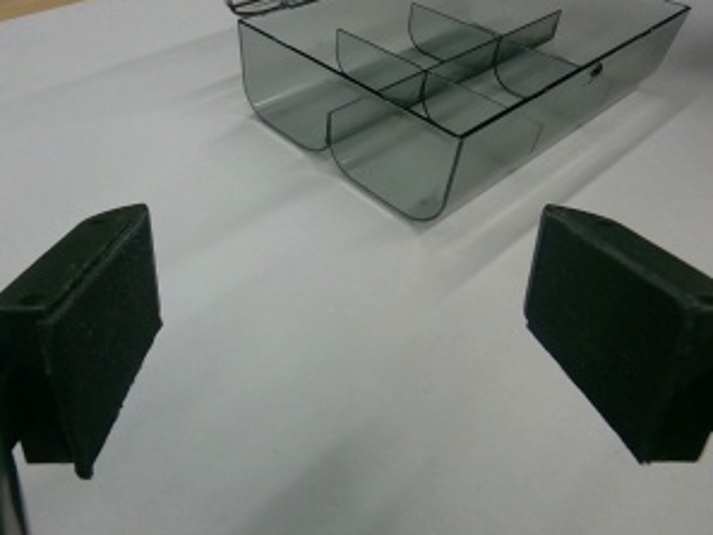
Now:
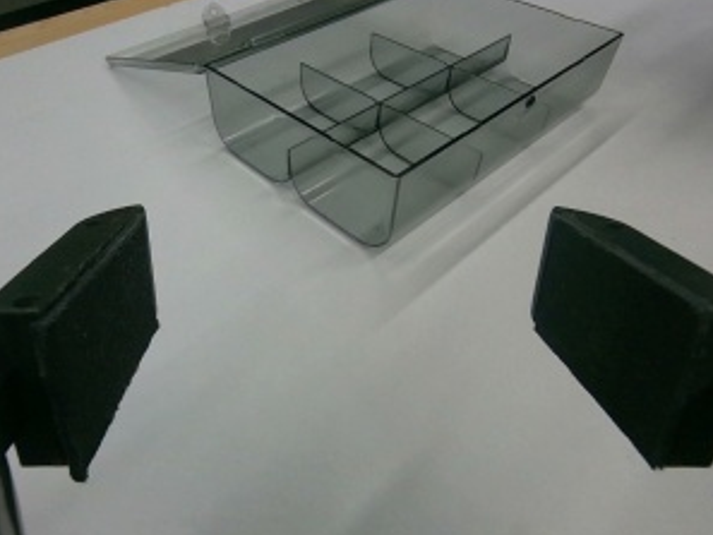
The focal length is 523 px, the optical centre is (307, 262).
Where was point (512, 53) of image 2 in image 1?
[560, 31]
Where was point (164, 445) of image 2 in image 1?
[188, 430]
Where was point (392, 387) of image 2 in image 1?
[448, 375]
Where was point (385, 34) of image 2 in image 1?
[427, 5]
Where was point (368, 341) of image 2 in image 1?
[418, 324]
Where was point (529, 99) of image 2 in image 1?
[594, 68]
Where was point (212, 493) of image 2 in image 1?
[244, 488]
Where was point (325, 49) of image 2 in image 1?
[363, 15]
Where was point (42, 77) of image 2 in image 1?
[56, 39]
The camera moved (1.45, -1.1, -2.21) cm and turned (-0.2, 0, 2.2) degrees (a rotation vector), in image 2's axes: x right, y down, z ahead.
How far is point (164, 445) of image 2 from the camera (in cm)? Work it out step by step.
Same point in image 1: (188, 430)
Lens distortion: small
Without the rotation = (188, 430) rotated by (0.2, 0, -2.2) degrees = (195, 432)
Disparity in x = 195 − 164 = 31 px
Pixels from centre = 195 − 307 = -112 px
Depth = (focal length × move right − pixels from centre × move ahead) ÷ disparity = (523 × 1.45 − (-112) × (-2.21)) ÷ 31 = (758.35 − 247.52) ÷ 31 = 510.83 ÷ 31 = 16.5 cm
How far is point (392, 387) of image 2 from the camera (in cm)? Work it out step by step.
Same point in image 1: (448, 375)
Lens distortion: small
Without the rotation = (448, 375) rotated by (0.2, 0, -2.2) degrees = (452, 368)
Disparity in x = 452 − 392 = 60 px
Pixels from centre = 452 − 307 = 145 px
Depth = (focal length × move right − pixels from centre × move ahead) ÷ disparity = (523 × 1.45 − 145 × (-2.21)) ÷ 60 = (758.35 − (-320.45)) ÷ 60 = 1078.8 ÷ 60 = 18.0 cm
